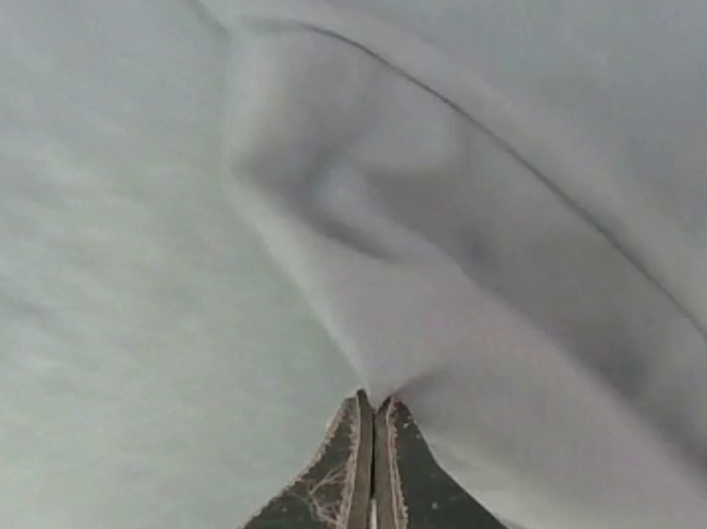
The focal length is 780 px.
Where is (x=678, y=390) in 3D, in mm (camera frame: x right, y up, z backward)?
(98, -38, -230)

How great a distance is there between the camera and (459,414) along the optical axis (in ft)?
0.702

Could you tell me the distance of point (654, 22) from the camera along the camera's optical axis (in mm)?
203

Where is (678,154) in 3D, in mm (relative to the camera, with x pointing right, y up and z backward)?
(89, 30, -212)

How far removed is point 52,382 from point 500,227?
5.44 inches

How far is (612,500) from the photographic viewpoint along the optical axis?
22.3cm

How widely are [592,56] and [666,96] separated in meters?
0.023

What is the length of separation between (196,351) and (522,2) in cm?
13.1

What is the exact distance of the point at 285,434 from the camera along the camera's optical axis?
0.772 feet

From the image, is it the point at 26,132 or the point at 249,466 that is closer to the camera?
the point at 26,132

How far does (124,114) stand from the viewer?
0.694 ft

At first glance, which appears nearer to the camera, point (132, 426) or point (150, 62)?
point (150, 62)

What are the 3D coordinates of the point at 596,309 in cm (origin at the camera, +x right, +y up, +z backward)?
(7.1, -1.3, -22.5)

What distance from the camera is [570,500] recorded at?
221 mm

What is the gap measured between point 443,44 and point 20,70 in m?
0.110

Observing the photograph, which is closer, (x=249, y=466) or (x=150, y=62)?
(x=150, y=62)

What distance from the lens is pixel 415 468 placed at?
10.6 centimetres

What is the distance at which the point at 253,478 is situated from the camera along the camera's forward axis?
23.9cm

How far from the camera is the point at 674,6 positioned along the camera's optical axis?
0.202m

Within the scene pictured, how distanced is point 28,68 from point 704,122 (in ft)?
0.590

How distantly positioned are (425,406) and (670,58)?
114 millimetres
